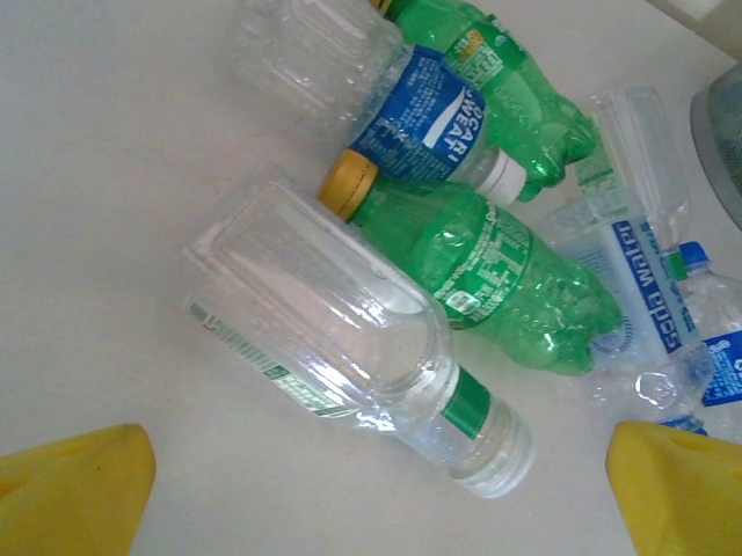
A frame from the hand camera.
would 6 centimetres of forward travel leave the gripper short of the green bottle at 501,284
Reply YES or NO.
YES
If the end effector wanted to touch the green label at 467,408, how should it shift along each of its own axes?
right by 4 centimetres, down by 5 centimetres, forward by 7 centimetres
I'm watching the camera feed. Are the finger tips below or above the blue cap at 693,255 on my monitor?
below
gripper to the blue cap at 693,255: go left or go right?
right
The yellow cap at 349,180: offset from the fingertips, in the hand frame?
left by 1 centimetre, up by 3 centimetres, forward by 12 centimetres
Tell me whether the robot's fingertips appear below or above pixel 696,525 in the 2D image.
above
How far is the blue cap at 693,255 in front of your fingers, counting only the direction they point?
23 centimetres
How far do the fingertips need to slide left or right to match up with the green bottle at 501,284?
right by 5 centimetres
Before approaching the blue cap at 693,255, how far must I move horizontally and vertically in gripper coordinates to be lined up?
right by 23 centimetres, down by 5 centimetres
